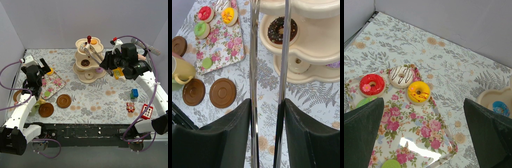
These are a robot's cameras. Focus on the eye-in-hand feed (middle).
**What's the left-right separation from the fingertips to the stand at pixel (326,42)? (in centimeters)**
11.9 centimeters right, roughly.

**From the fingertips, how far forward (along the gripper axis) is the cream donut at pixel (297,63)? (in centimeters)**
22.7 centimeters.

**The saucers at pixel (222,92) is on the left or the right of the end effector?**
Left, that's it.

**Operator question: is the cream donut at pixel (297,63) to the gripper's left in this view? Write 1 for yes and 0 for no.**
0

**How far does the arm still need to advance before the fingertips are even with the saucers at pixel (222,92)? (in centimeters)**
About 21.9 centimeters, forward only.

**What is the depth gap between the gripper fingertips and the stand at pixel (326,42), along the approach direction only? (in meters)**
I'd say 0.171 meters.

